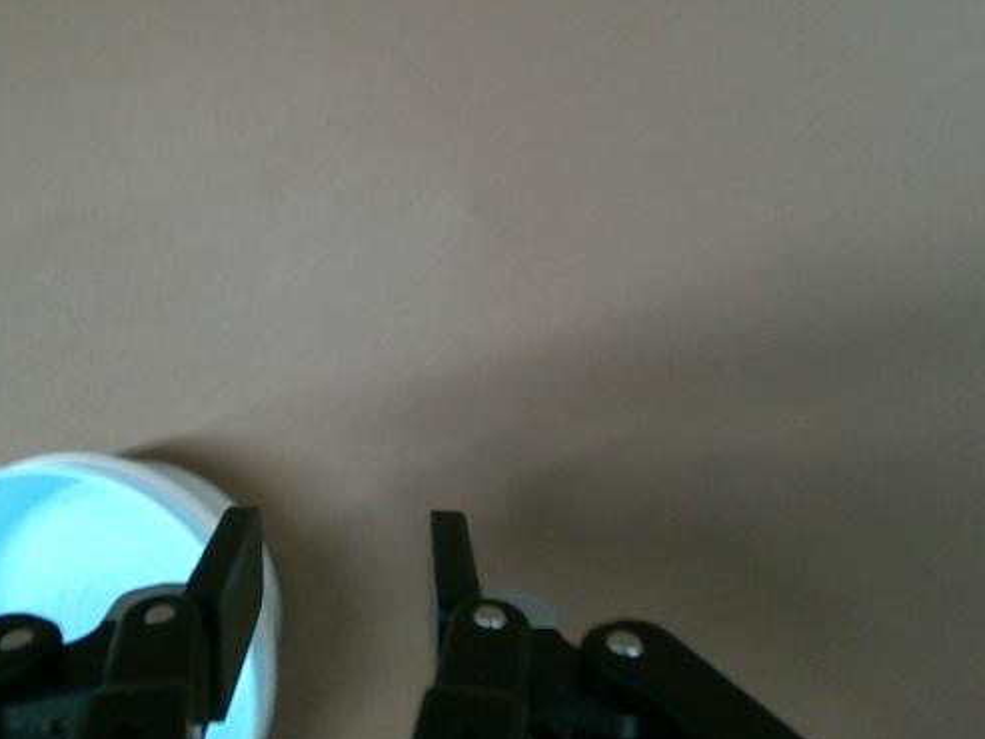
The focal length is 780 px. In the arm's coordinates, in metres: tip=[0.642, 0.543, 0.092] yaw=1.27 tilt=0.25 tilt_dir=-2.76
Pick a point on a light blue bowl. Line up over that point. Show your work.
Light blue bowl: at (44, 538)
Spot straight below the gripper: (404, 478)
Error right in the image ≈ -0.113 m
Error up in the image ≈ -0.017 m
Image right, in the arm's axes = (cos(yaw), sin(yaw)) = (cos(1.27), sin(1.27)) = (0.296, 0.955)
Image up, in the arm's axes = (-sin(yaw), cos(yaw)) = (-0.955, 0.296)
Move = error right * image right + error up * image up = -0.113 * (0.296, 0.955) + (-0.017) * (-0.955, 0.296) = (-0.017, -0.113) m
Target = tip + move = (0.642, 0.543) + (-0.017, -0.113) = (0.625, 0.430) m
Distance to move = sqrt((-0.017)^2 + (-0.113)^2) = 0.114 m
Already lined up (within 0.02 m)? 0.114 >= 0.02, so no
